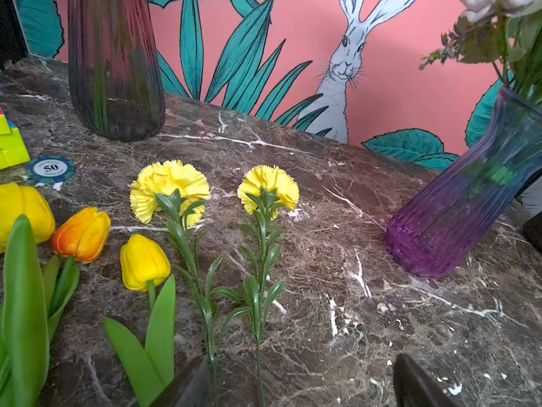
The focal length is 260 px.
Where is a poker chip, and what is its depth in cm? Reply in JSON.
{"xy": [49, 170], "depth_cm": 26.6}
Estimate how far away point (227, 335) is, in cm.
22.6
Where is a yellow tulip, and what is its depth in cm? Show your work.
Pixel: (146, 264)
Edge pixels: (129, 239), (151, 281)
Size in pixels = sqrt((151 - 129)**2 + (281 - 239)**2) = 47 px
Actual size ~ 3.8 cm
Distance from the camera = focal length * actual size / size in pixels = 260 * 3.8 / 47 = 21.0 cm
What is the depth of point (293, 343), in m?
0.242
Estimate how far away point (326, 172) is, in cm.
46.7
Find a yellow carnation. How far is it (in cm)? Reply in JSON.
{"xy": [168, 176], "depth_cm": 24.9}
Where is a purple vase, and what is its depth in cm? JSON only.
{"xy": [441, 223], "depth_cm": 31.7}
